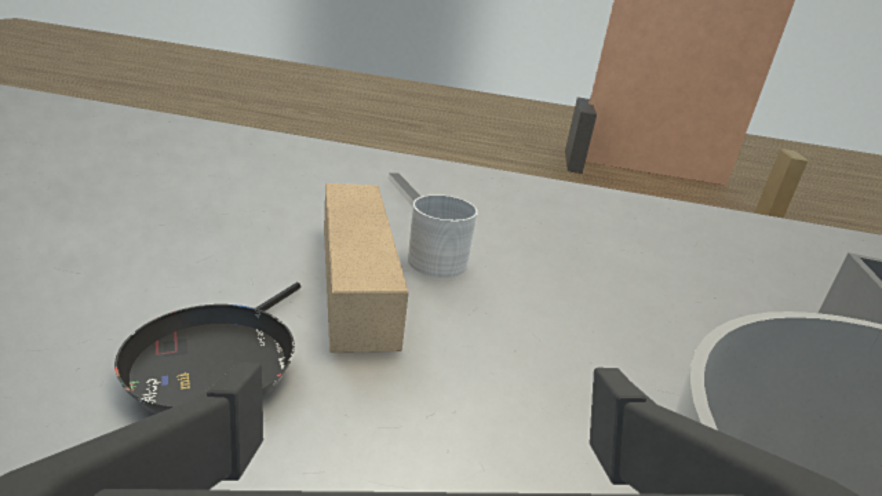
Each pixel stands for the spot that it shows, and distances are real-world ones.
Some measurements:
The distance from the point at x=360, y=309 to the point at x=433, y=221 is 98 mm.
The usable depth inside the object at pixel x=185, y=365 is 9 mm.
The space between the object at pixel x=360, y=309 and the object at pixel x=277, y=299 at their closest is 15 mm.
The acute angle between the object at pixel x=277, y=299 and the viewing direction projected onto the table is 23°.
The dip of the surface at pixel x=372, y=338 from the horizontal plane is 90°.
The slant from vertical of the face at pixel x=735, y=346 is 2°.
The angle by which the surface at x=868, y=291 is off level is 90°.
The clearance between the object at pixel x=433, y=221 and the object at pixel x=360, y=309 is 18 mm.
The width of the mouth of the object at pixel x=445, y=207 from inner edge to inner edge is 41 mm.
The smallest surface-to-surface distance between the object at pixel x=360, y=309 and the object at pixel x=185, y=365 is 18 mm.
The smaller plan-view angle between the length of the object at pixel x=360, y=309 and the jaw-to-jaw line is 79°.
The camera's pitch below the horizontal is 27°.
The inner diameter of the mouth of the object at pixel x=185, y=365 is 76 mm.
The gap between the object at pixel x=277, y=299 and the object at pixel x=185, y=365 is 12 mm.
